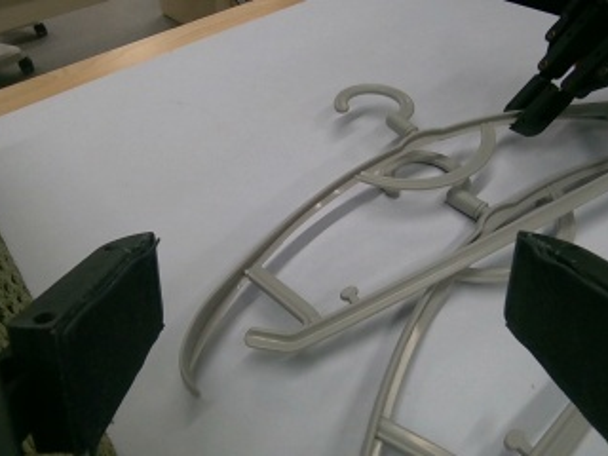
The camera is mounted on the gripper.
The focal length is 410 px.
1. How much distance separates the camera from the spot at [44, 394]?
2.4 inches
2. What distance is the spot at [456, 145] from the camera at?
13.3 inches
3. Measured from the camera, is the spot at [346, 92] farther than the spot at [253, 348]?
Yes
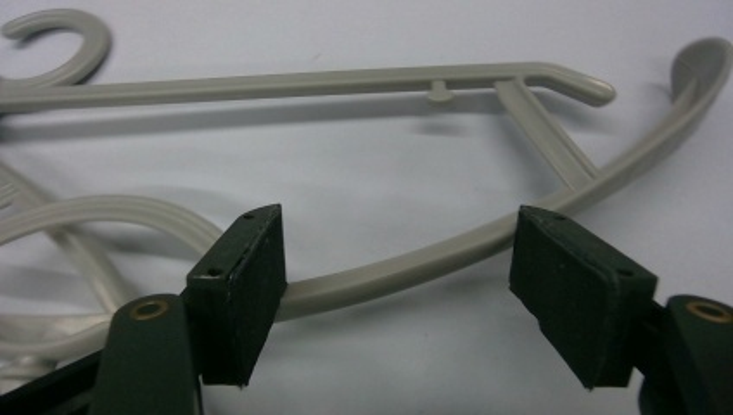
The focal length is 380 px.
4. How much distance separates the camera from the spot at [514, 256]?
3.5 inches
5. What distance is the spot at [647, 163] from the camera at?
4.8 inches
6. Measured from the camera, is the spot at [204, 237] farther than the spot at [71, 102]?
No
